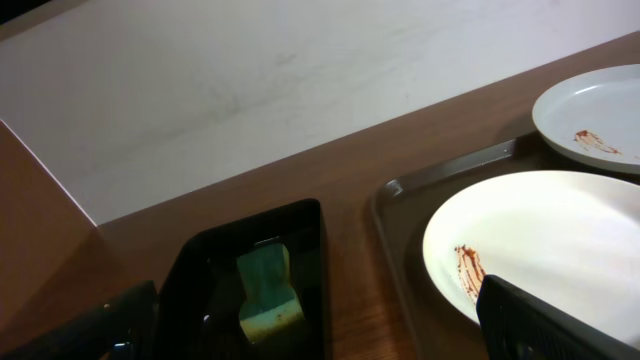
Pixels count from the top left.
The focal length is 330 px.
Is the brown tray at pixel (x=407, y=200) to the left of the fingers?
A) Yes
B) No
-> B)
Compared to the brown tray at pixel (x=407, y=200), does the black tray at pixel (x=198, y=334) lie to the left or the right in this wrist-camera image?
A) right
B) left
-> B)
Choose up or down. In the frame, which way is the brown tray at pixel (x=407, y=200) from the black tray at pixel (x=198, y=334)?
A) up
B) down
-> A)
Would advancing the gripper 50 cm along its pointing direction carry the fingertips beyond the point level with the brown tray at pixel (x=407, y=200)?
A) No
B) Yes
-> B)
